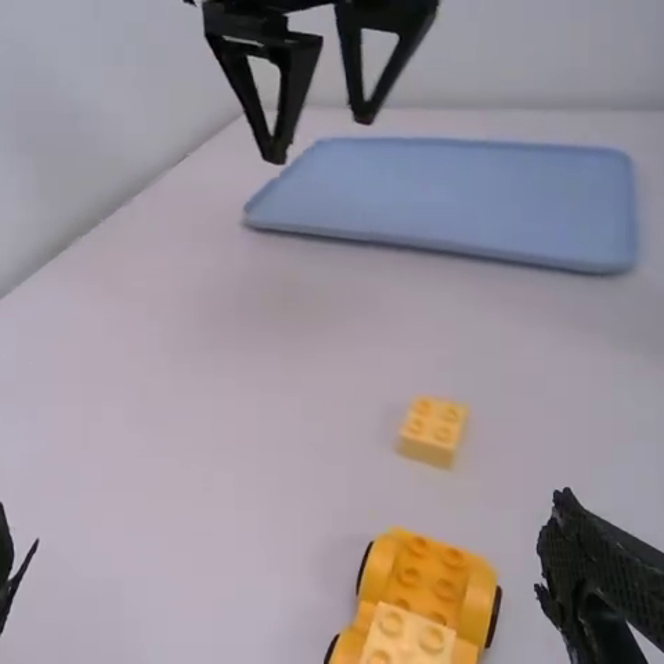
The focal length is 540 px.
Query: To measure how far the studded yellow car at (428, 594) is from the gripper, holding the tape's zero end at the gripper, which way would the tape run as seen from the camera, right or left?
A) right B) left
Result: A
Query: Going from the bottom of the image toward the top, which do you get to later: the studded yellow car at (428, 594) or the lighter yellow block at (430, 435)?
A) the studded yellow car B) the lighter yellow block
Result: B
Query: Using the usual image convention with the origin at the top-left corner, which has a smaller row index: the studded yellow car at (428, 594) or the lighter yellow block at (430, 435)?
A) the lighter yellow block B) the studded yellow car
Result: A
Query: To bring the lighter yellow block at (430, 435) and the gripper together by moving only the gripper, which way should it go in the camera view: left or right?
A) left B) right
Result: B
